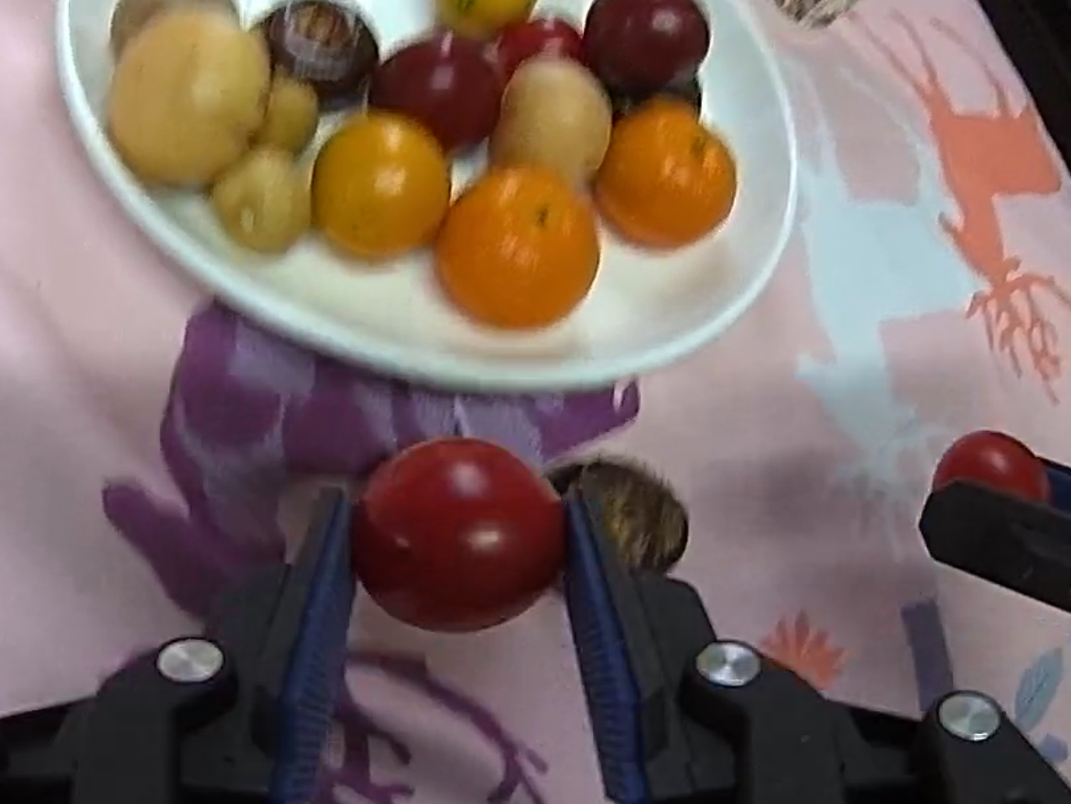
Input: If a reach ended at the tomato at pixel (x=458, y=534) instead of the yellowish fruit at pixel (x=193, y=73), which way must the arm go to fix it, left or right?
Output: Left.
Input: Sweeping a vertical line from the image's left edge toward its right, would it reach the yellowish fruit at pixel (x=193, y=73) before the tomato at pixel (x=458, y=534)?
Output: Yes.
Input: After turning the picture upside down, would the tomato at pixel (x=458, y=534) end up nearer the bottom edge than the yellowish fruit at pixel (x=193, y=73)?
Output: No.
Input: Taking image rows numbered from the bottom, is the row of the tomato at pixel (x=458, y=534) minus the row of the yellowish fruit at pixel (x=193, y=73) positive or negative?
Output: Negative.
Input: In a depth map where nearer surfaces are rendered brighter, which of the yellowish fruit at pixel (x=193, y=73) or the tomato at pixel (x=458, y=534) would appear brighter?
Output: The tomato.
